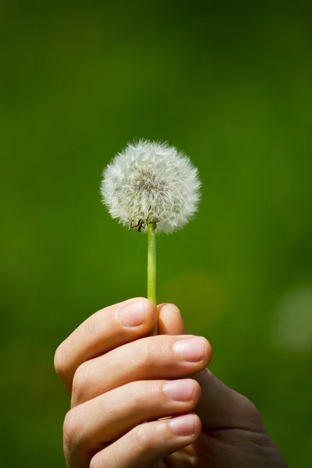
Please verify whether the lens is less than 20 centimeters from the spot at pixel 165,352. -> No
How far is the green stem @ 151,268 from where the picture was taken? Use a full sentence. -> From the lens, the green stem @ 151,268 is about 26.3 centimeters away.
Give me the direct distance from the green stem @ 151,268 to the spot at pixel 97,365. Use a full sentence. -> As the crow flies, the green stem @ 151,268 to the spot at pixel 97,365 is 5.7 centimeters.
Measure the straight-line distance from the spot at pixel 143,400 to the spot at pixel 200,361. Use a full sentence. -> A string stretched from the spot at pixel 143,400 to the spot at pixel 200,361 would measure 2.9 centimeters.
